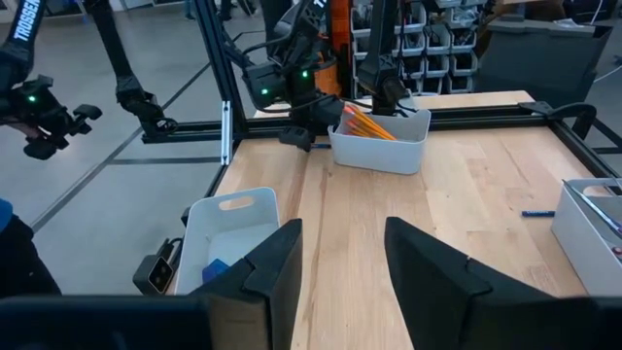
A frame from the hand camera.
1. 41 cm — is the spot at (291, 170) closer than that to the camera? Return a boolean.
false
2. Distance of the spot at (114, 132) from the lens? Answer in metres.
Estimated at 2.846 m.
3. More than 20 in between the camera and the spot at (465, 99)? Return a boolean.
true
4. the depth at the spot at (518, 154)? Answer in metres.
Roughly 0.631 m from the viewpoint.
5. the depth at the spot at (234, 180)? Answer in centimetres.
Around 68.0 cm.
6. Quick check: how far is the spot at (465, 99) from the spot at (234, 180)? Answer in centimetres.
61.3 cm or so.
